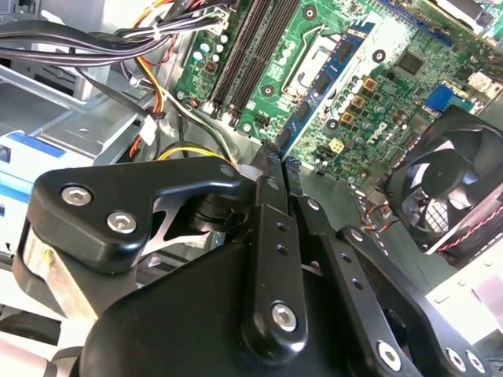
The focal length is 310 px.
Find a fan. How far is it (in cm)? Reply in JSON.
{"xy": [448, 189], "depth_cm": 22.5}
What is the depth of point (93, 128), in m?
0.20
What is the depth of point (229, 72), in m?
0.29
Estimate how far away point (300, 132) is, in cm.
15.8
